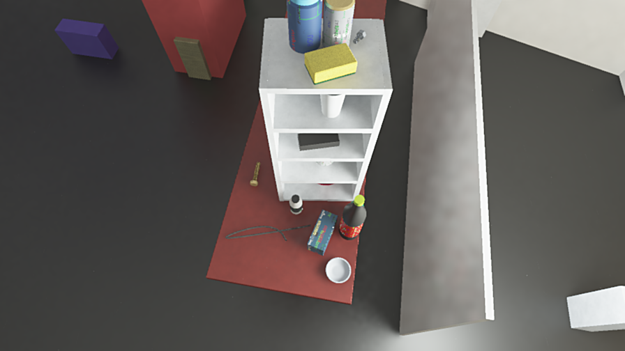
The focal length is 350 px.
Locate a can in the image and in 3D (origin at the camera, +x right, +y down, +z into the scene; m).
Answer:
[337, 21], at (0.054, -0.333, 0.762)

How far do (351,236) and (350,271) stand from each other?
123 millimetres

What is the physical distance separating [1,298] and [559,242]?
123.48 inches

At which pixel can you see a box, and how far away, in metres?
(322, 232), 1.241 metres

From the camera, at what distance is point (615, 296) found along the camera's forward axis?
1.613 m

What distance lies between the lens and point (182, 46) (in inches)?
91.60

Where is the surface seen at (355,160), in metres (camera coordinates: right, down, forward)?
(0.133, -0.046, 1.088)

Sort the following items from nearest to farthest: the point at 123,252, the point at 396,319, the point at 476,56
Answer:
the point at 476,56 → the point at 396,319 → the point at 123,252

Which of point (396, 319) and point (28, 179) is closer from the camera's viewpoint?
point (396, 319)

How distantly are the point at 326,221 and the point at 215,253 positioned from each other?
1.368 feet

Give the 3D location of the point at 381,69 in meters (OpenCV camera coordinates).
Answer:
(0.160, -0.246, 0.821)

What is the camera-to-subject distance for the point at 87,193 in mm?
2171

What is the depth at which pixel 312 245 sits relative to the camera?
1220mm

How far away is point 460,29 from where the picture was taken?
1.610 meters

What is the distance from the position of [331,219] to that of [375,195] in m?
0.980

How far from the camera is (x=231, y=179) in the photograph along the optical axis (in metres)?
2.227

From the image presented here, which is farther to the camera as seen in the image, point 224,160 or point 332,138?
point 224,160

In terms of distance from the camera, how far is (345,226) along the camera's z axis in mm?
1193

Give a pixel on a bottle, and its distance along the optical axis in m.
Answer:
[296, 204], 1.278 m

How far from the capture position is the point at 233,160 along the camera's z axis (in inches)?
90.09
